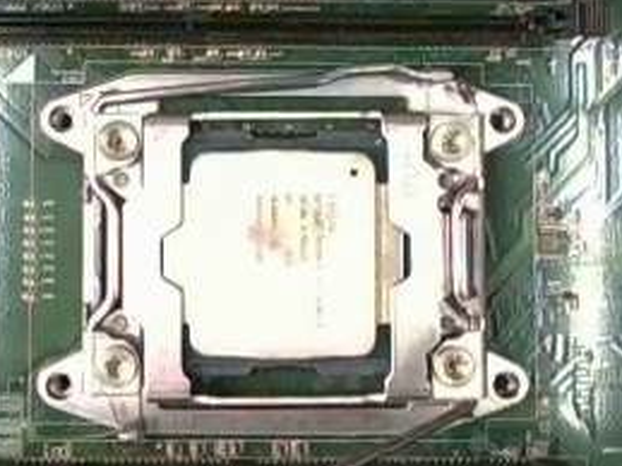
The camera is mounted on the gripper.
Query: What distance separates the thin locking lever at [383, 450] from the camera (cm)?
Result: 20.7
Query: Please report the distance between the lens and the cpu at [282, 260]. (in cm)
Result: 19.6
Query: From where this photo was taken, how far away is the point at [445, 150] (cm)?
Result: 20.1
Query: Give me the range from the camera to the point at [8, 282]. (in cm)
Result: 19.9
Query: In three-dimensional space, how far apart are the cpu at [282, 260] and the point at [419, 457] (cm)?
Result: 5.1
